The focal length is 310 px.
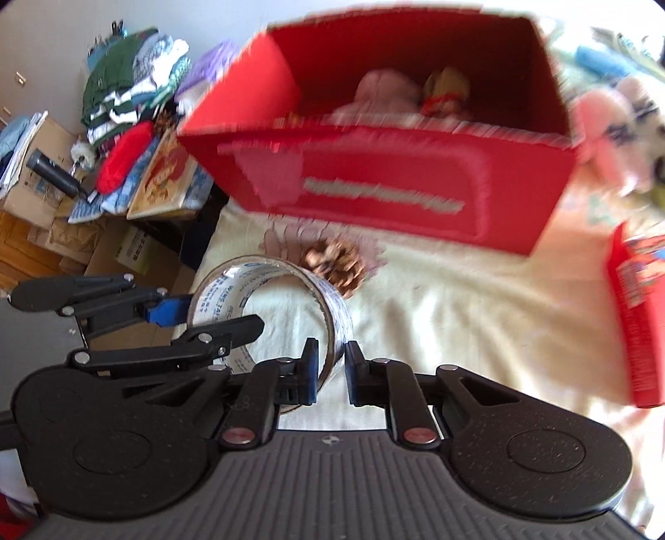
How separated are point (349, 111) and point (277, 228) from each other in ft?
0.468

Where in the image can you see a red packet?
(636, 315)

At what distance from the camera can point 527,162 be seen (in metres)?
0.136

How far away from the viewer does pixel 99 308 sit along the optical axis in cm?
12.6

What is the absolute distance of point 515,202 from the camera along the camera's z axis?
0.558ft

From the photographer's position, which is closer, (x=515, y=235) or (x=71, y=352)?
(x=71, y=352)

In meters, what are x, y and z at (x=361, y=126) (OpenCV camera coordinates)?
(0.016, -0.080, 0.160)

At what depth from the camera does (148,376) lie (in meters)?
0.107

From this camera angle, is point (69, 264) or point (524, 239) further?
point (69, 264)

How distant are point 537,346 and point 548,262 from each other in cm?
7.2

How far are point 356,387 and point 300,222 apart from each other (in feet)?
0.744

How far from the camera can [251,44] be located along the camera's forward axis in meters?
0.262

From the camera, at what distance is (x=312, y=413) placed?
0.231 meters

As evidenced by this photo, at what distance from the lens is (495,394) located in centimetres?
7.2

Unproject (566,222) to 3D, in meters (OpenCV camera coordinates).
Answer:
(0.213, -0.043, 0.221)

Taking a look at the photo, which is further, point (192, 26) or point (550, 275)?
point (192, 26)

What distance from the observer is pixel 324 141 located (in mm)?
179

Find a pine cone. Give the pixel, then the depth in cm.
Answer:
[336, 266], 23.7 cm

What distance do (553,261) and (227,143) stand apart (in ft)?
0.911

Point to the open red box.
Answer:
[395, 187]
